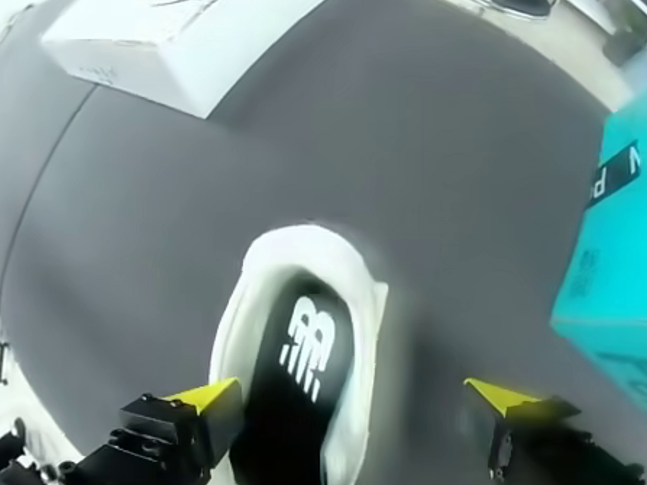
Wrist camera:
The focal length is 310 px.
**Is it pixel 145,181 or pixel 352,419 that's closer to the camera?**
pixel 352,419

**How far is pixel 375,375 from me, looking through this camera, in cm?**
20.7 cm

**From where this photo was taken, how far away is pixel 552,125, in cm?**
23.5 cm

